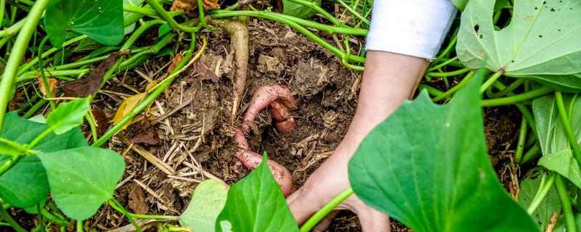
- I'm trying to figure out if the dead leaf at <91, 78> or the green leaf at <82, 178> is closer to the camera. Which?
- The green leaf
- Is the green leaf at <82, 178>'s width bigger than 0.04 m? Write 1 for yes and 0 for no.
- 1
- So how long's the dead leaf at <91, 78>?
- Approx. 0.100 m
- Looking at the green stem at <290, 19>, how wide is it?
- Approx. 0.006 m
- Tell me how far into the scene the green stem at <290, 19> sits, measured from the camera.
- Approx. 0.991 m
